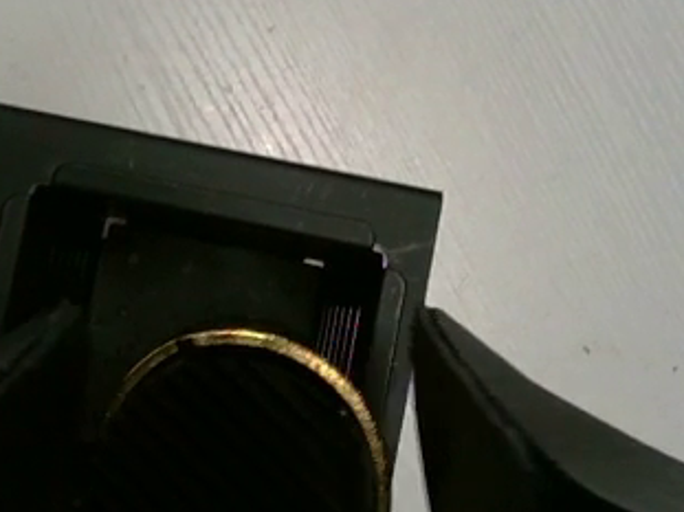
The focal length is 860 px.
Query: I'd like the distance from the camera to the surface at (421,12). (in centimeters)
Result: About 32.2 cm
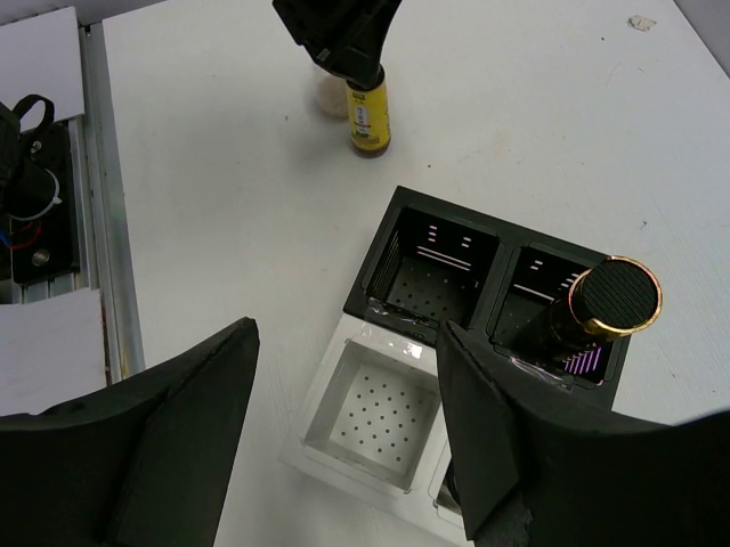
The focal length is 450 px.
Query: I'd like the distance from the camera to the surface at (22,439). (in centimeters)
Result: About 4.8 cm
